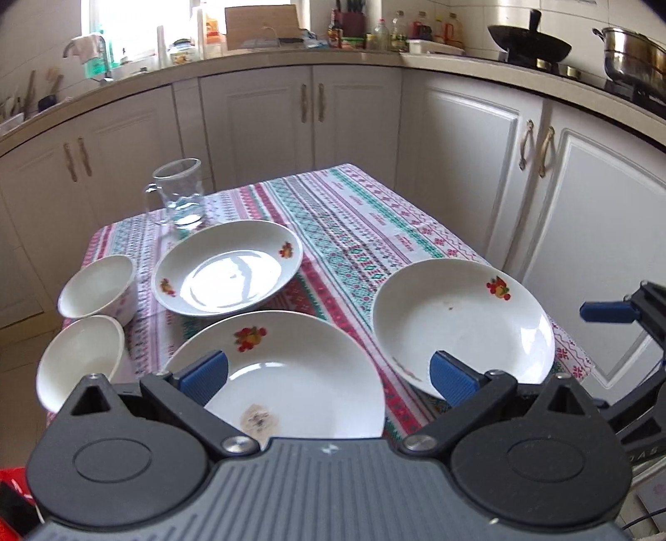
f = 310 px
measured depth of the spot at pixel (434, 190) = 108.9 cm
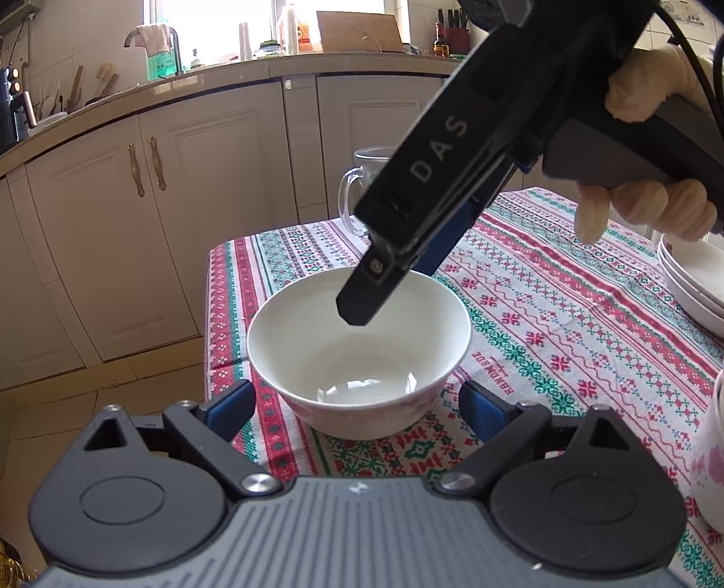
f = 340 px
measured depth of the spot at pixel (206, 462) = 6.6 cm
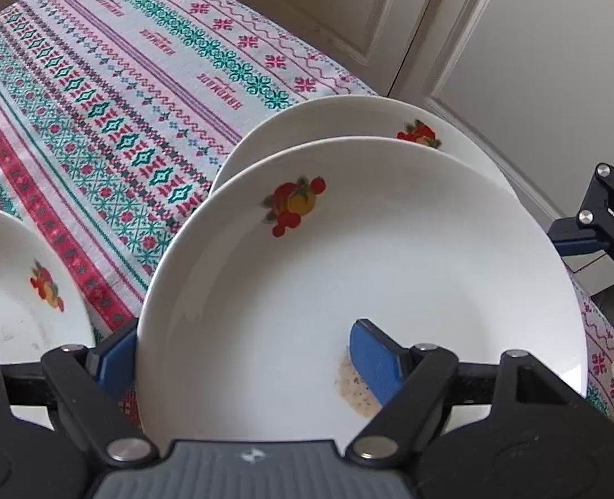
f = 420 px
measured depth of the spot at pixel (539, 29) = 53.5 cm
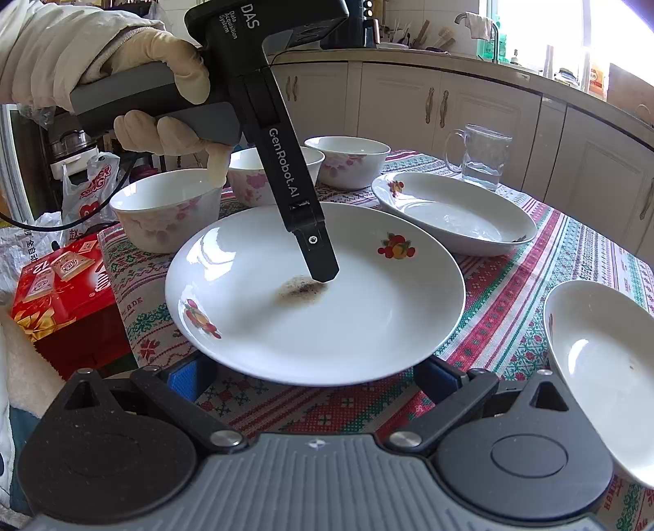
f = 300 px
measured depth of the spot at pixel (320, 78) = 122.5 cm
